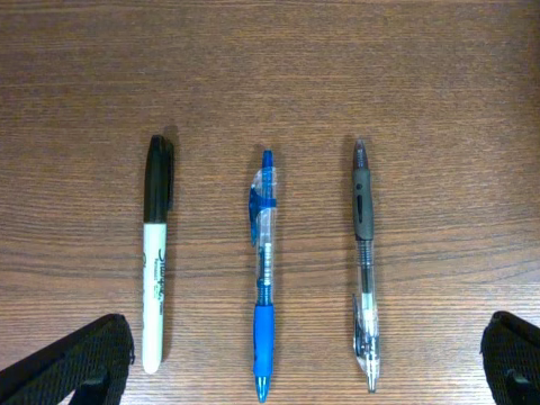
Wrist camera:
Q: Move the jaws to point at the black cap near [160, 156]: how far each way in cm? No need to be exact. Don't use digits.
A: left by nine centimetres / up by zero centimetres
Q: State the distance between the gripper fingertips and the blue pen. (in cm) No need to be exact. Don't use digits.
A: twelve centimetres
Q: Distance from the jaw tips to the black cap near [160, 156] along the approach axis in cm? No need to be exact. Don't use digits.
A: thirteen centimetres
